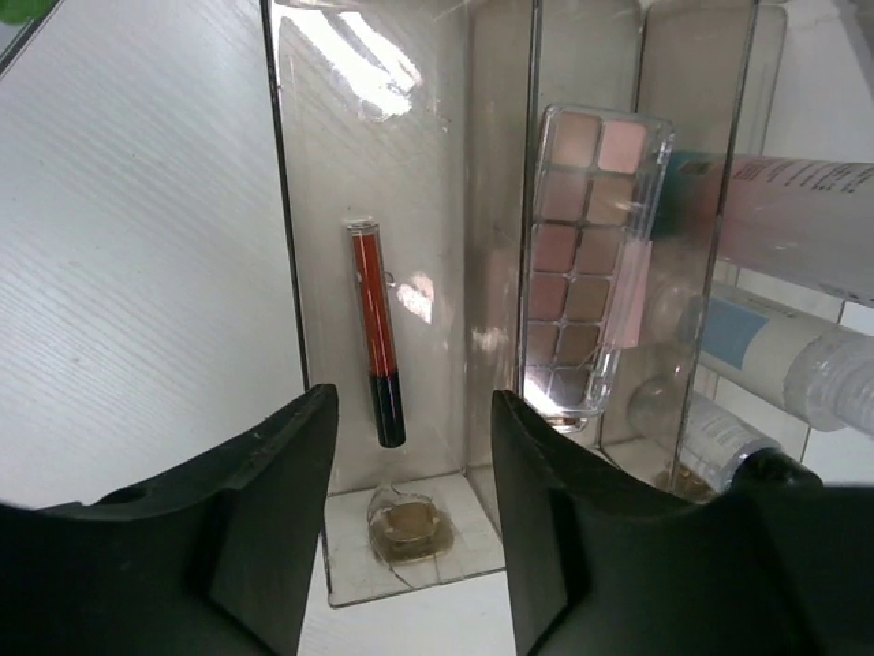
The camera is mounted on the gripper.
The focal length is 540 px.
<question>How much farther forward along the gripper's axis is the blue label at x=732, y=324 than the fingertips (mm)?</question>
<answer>67 millimetres</answer>
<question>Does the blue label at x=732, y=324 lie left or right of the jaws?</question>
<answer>Right</answer>
